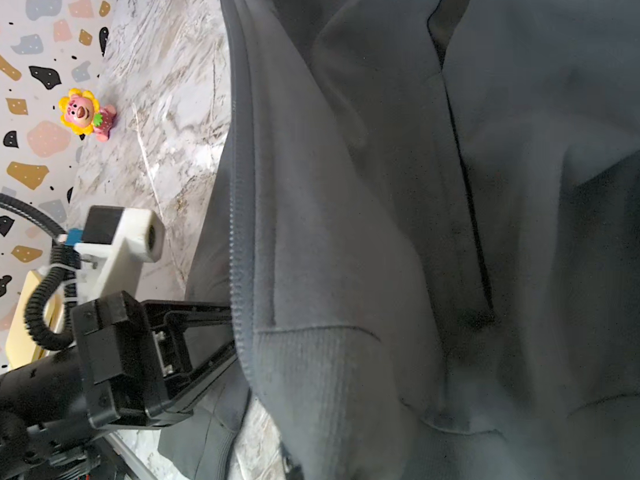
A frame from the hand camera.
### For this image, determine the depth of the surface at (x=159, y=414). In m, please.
0.217 m.

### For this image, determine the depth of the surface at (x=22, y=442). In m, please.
0.207 m.

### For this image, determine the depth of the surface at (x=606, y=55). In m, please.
0.153 m.

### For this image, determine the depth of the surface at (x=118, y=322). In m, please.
0.213 m.

